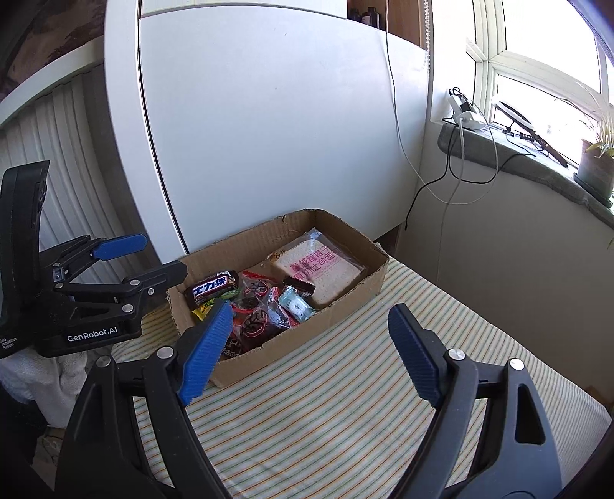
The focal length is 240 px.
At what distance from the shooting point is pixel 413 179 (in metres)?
0.602

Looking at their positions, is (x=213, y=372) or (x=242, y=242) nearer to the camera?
(x=213, y=372)

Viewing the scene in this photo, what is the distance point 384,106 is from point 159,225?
1.487 ft

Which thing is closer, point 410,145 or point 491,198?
point 491,198

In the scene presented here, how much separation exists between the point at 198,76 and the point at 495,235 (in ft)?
2.186

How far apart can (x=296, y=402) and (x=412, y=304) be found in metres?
0.200

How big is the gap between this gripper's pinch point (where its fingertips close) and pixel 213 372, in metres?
0.130

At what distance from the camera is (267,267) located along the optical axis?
0.329 metres

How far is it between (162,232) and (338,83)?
34.5 centimetres

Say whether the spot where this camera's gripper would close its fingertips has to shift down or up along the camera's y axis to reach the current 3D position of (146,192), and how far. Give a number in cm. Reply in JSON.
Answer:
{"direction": "up", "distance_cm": 9.5}

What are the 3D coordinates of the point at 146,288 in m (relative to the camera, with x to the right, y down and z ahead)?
(-0.105, 0.029, 0.127)

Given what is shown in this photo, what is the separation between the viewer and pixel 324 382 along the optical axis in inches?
8.80

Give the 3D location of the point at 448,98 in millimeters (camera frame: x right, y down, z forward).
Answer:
(407, -417, 502)

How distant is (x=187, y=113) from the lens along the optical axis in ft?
0.715

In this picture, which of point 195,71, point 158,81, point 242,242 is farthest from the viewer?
point 242,242

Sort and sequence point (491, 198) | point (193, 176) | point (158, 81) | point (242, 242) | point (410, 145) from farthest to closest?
point (410, 145)
point (491, 198)
point (242, 242)
point (193, 176)
point (158, 81)

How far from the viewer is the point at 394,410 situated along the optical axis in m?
0.189

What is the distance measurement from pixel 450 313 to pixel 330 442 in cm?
22.9

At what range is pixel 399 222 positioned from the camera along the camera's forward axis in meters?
0.671

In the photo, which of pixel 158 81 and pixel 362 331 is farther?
pixel 362 331

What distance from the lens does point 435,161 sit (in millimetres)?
538

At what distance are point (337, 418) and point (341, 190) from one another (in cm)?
38.2

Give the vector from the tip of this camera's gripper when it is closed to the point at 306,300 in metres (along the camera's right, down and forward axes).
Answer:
(-0.003, 0.031, 0.143)

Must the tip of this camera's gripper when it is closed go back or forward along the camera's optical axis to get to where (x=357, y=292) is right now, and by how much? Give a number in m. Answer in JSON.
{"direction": "forward", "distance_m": 0.132}

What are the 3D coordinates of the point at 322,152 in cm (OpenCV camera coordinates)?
(2.5, -15.0, 37.4)

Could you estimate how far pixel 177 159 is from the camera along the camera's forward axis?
238 millimetres

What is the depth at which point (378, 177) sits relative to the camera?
0.501m
